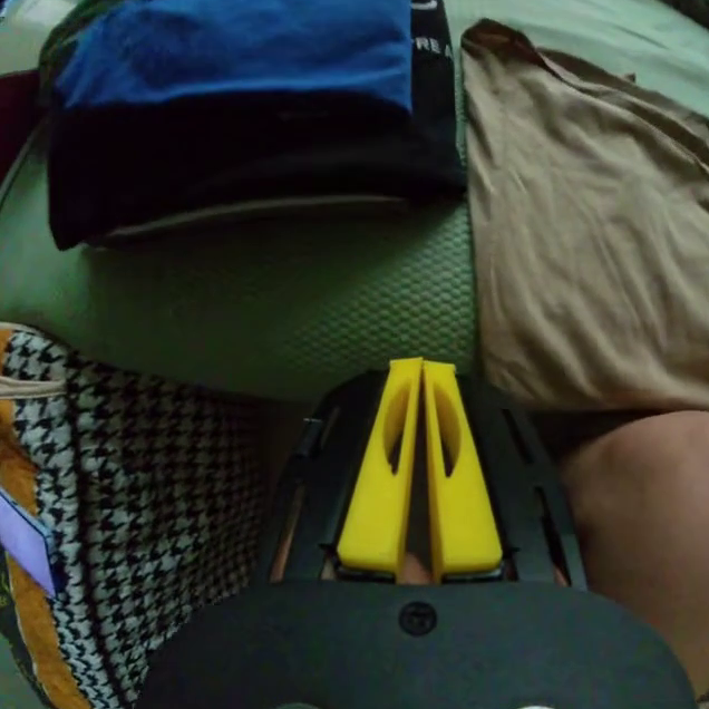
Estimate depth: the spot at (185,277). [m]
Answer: 0.300 m
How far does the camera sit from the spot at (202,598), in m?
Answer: 0.536 m
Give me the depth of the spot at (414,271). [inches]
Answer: 10.5 in
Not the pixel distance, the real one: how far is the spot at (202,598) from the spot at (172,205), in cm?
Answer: 74.9 cm
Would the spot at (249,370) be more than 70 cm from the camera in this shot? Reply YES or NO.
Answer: NO
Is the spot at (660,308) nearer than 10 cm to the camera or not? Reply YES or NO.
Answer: NO
